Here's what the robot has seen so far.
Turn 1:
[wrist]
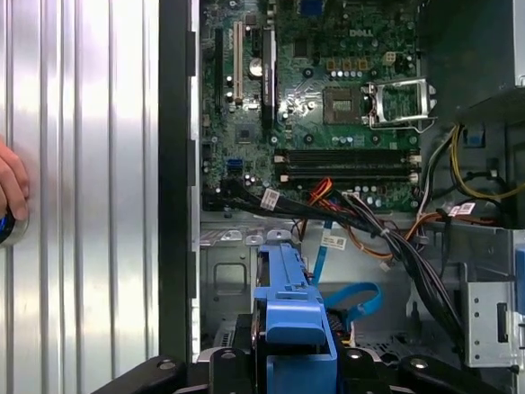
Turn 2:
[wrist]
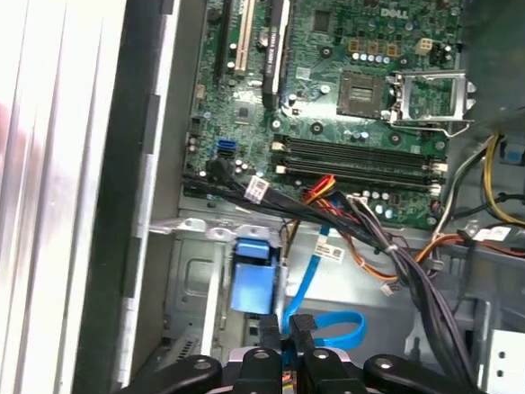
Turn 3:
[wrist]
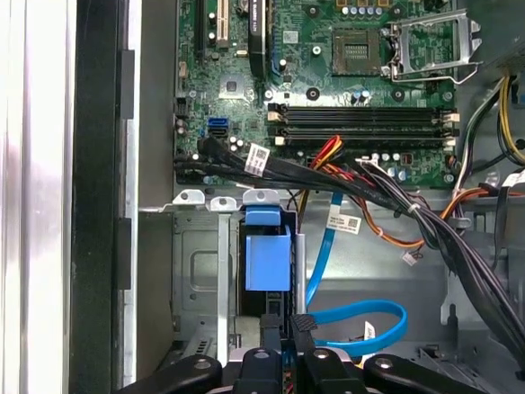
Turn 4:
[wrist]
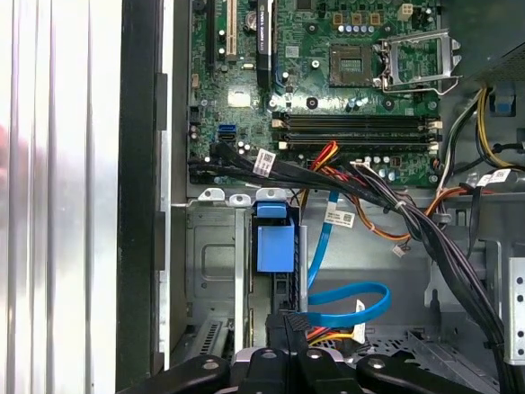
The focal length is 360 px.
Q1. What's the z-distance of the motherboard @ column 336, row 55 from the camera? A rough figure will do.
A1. 35 cm.

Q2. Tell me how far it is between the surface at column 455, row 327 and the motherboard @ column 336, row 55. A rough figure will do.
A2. 28 cm.

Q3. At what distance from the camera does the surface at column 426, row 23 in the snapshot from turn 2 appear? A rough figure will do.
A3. 34 cm.

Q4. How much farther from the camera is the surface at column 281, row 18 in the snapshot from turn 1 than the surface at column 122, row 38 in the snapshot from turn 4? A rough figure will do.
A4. 22 cm.

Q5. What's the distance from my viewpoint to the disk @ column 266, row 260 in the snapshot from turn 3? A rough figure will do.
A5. 17 cm.

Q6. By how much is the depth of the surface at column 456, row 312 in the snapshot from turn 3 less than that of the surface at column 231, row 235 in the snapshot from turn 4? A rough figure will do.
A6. 9 cm.

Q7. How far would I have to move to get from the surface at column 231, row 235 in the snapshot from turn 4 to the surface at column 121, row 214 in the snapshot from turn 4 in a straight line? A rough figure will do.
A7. 18 cm.

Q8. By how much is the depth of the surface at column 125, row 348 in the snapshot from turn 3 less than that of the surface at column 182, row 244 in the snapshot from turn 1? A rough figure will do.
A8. 8 cm.

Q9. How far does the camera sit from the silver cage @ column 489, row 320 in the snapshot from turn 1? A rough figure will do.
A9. 26 cm.

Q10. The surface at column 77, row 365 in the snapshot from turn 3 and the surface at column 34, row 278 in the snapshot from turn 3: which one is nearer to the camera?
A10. The surface at column 77, row 365 in the snapshot from turn 3.

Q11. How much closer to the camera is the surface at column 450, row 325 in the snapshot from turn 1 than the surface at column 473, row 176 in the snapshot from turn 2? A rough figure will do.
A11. 6 cm.

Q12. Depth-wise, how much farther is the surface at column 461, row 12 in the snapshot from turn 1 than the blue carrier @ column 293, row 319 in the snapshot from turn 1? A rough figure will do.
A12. 22 cm.

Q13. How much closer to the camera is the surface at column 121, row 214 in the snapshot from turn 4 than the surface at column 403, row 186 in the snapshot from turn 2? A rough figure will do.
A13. 14 cm.

